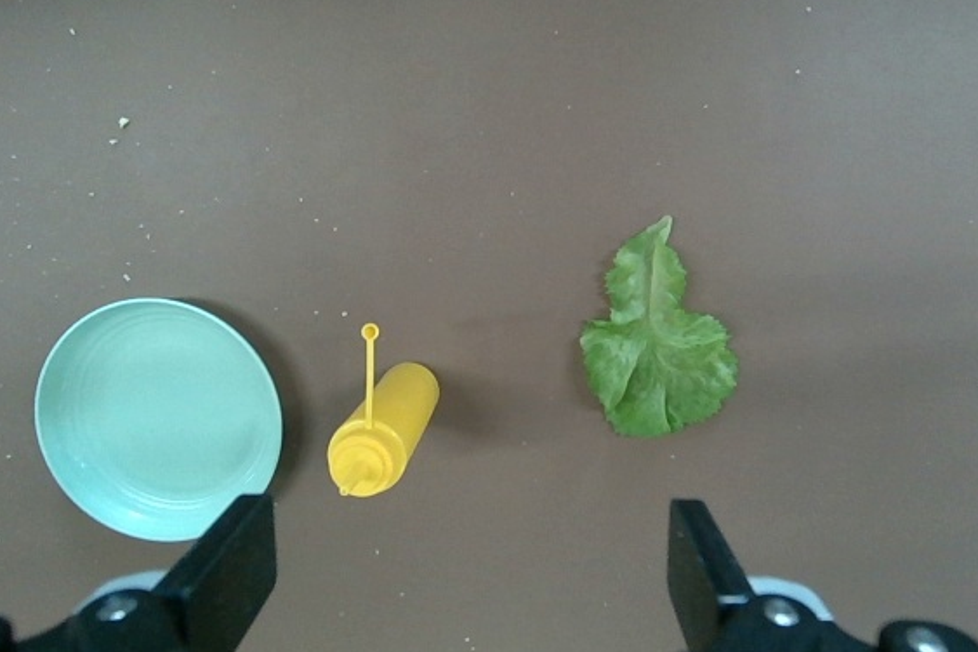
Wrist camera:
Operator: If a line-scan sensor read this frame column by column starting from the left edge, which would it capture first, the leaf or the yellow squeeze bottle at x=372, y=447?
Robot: the yellow squeeze bottle
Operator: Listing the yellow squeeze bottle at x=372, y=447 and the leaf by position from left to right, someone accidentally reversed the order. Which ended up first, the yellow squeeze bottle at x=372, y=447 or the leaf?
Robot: the leaf
